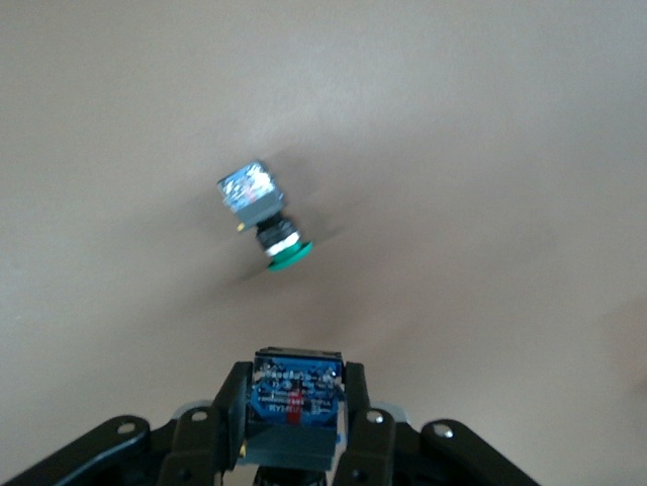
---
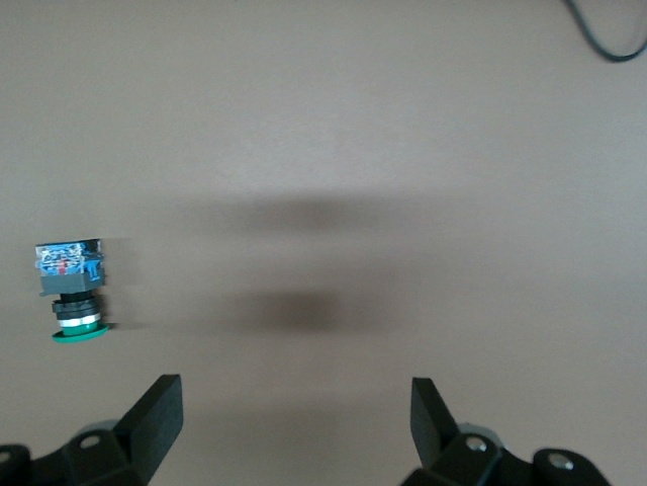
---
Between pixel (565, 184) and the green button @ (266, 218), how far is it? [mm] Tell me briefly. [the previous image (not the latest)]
Roughly 244mm.

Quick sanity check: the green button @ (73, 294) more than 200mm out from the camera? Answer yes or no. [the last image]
Yes

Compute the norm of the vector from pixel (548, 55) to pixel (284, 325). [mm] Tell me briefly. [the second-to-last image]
roughly 296mm

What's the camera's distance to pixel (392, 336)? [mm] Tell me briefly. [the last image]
Maybe 341mm.

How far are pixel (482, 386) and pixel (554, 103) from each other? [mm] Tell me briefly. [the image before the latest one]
About 249mm.

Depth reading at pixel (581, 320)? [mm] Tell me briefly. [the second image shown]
Approximately 346mm.

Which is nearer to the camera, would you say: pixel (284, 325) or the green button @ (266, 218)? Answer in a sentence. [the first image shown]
Pretty sure it's the green button @ (266, 218).

